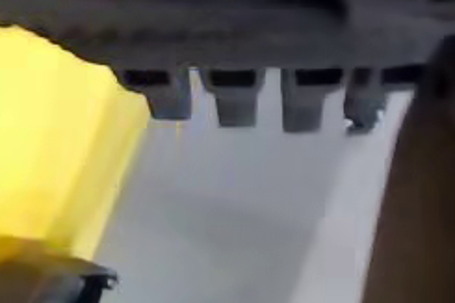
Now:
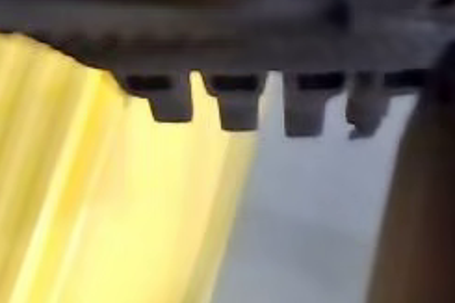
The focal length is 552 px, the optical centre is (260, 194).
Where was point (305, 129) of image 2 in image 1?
on the gripper
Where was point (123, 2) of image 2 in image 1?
on the gripper
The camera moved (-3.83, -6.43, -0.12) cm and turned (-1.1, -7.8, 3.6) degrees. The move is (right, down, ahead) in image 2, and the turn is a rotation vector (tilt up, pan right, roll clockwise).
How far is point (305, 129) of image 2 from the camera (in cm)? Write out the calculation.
In image 1: it moves with the camera, so can't triangulate
Depth ≈ 11.7 cm
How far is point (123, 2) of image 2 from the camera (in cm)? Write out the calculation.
In image 1: it moves with the camera, so can't triangulate
Depth ≈ 5.4 cm
